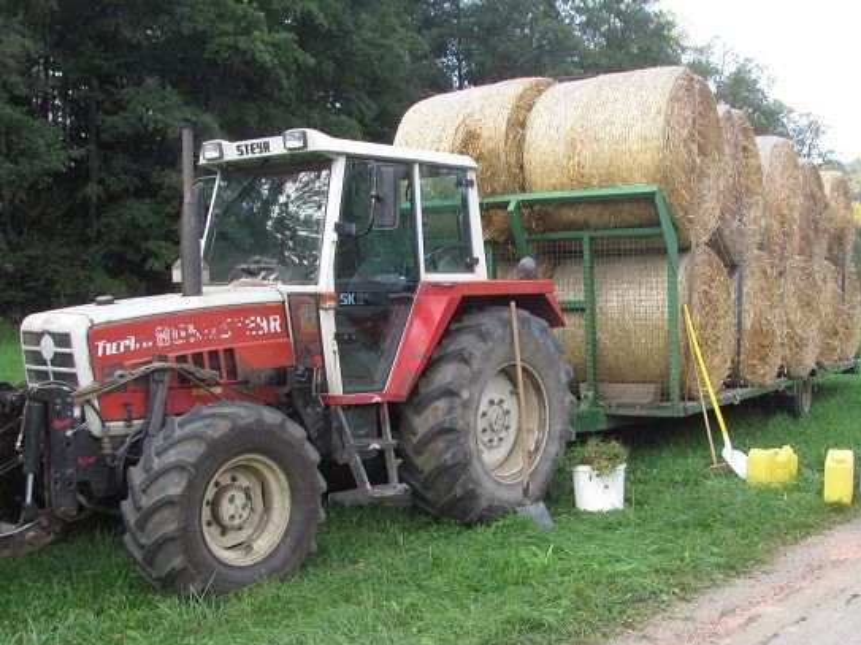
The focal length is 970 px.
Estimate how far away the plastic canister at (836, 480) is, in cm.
673.0
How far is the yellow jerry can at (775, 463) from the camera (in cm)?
710.2
